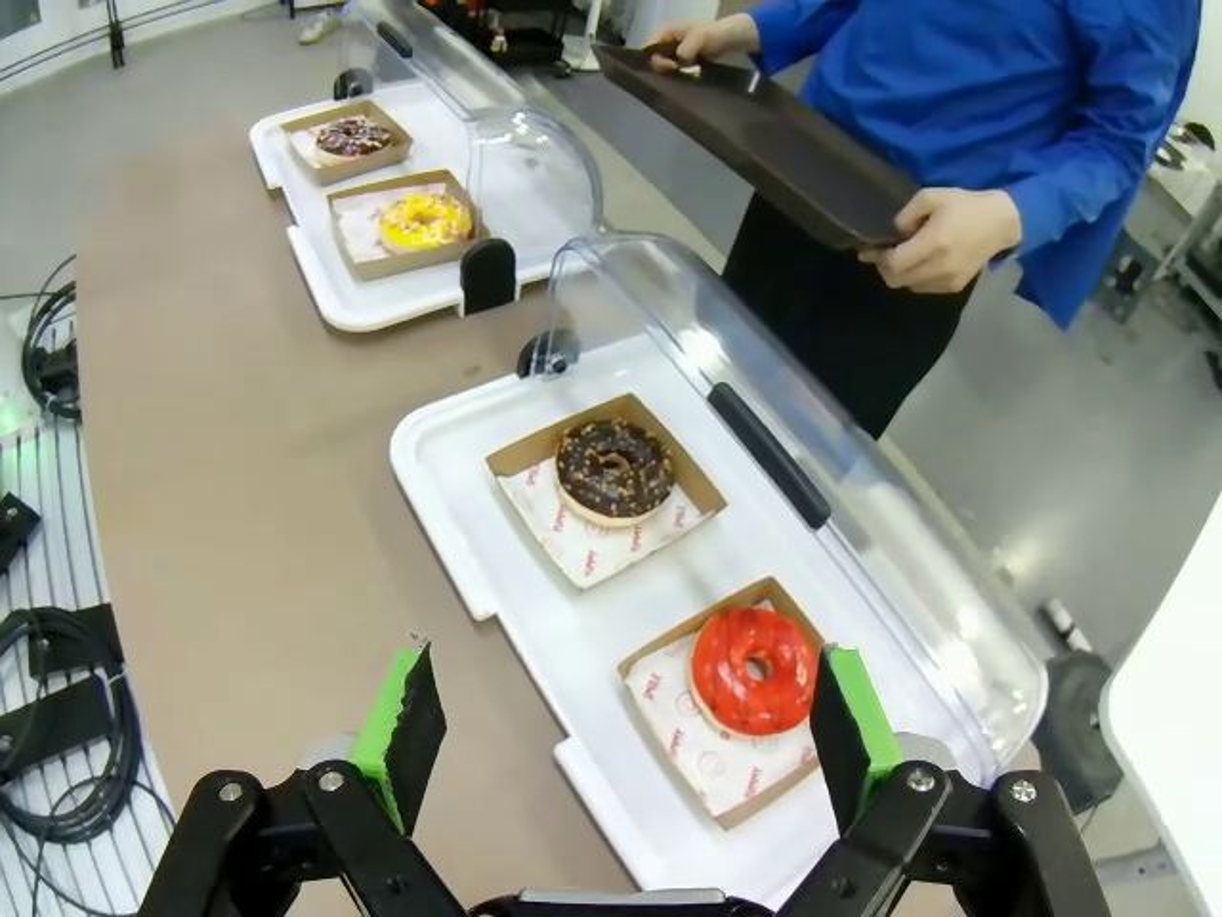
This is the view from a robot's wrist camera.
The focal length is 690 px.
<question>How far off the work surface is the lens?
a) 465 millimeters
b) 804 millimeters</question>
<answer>a) 465 millimeters</answer>
